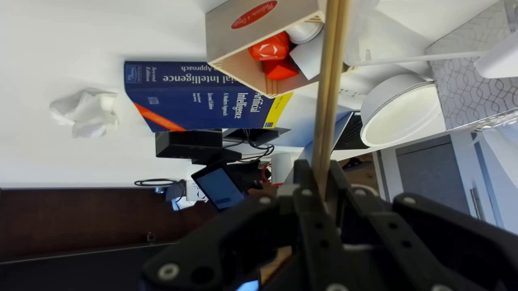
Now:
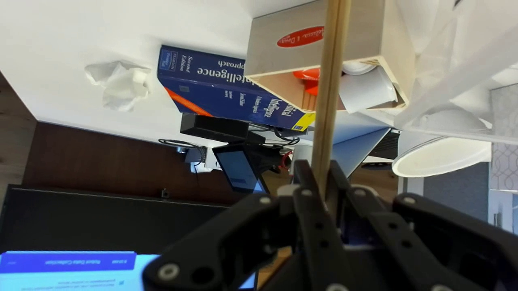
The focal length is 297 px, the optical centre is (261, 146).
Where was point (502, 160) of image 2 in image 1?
[449, 102]
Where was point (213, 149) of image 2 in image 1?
[193, 176]
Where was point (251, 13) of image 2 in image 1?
[204, 8]
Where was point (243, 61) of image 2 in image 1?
[204, 63]
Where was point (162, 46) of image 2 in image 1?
[126, 62]
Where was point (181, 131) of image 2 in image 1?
[157, 154]
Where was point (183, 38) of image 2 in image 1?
[144, 49]
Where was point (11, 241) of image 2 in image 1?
out of view
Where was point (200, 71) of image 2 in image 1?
[165, 78]
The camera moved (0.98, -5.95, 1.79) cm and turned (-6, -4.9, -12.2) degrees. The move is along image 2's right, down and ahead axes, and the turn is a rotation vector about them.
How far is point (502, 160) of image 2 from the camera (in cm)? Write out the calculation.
Match in image 1: (449, 102)
Lens distortion: small
Without the rotation = (449, 102) rotated by (6, 4.9, 12.2) degrees = (499, 113)
Parallax in y = 113 − 160 = -47 px
Pixels from centre = 113 − 146 = -33 px
Depth = (focal length × move down − pixels from centre × move ahead) ÷ parallax = (297 × (-5.95) − (-33) × 1.79) ÷ (-47) = (-1767.15 − (-59.07)) ÷ (-47) = -1708.08 ÷ (-47) = 36.3 cm
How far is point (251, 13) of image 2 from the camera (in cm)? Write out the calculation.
Match in image 1: (204, 8)
Lens distortion: small
Without the rotation = (204, 8) rotated by (6, 4.9, 12.2) degrees = (262, -37)
Parallax in y = -37 − 13 = -50 px
Pixels from centre = -37 − 146 = -183 px
Depth = (focal length × move down − pixels from centre × move ahead) ÷ parallax = (297 × (-5.95) − (-183) × 1.79) ÷ (-50) = (-1767.15 − (-327.57)) ÷ (-50) = -1439.58 ÷ (-50) = 28.8 cm
